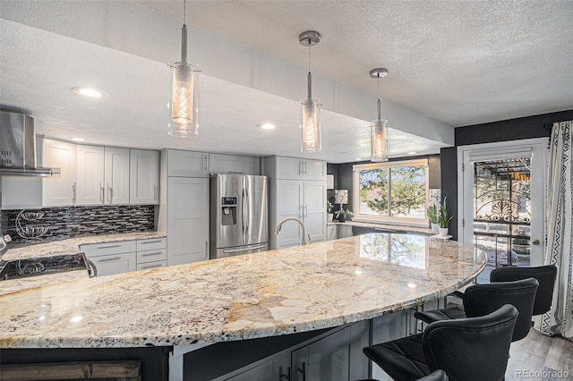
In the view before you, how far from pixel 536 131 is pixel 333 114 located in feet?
8.67

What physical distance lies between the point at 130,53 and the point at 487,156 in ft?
13.2

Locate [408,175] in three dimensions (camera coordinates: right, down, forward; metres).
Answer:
(2.27, -0.27, 5.38)

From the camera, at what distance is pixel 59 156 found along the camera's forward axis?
131 inches

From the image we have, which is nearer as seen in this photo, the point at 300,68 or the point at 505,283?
the point at 505,283

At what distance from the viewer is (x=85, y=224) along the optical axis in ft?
12.8

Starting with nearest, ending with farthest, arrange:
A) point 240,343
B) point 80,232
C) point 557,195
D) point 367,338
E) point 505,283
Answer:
point 240,343 → point 505,283 → point 367,338 → point 557,195 → point 80,232

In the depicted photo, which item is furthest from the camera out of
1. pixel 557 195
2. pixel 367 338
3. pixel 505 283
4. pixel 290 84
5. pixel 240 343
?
pixel 557 195

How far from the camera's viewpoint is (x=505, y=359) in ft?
3.56

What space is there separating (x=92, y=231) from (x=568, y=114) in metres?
5.85

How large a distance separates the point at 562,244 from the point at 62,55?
4.36 m

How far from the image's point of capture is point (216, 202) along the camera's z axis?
4211 millimetres

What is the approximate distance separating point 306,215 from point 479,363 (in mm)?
4154

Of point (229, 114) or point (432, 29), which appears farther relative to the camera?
point (229, 114)

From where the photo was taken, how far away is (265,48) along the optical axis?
5.78 ft

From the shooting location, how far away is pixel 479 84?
233 centimetres

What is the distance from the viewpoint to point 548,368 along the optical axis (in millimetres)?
2424

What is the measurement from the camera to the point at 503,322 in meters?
0.98

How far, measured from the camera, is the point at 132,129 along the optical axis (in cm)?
280

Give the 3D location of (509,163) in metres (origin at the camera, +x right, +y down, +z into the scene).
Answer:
(2.71, -0.33, 3.50)

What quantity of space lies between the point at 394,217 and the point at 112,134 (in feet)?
15.6

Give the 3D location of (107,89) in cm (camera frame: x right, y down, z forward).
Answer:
(-109, -61, 176)

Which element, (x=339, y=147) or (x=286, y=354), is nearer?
(x=286, y=354)
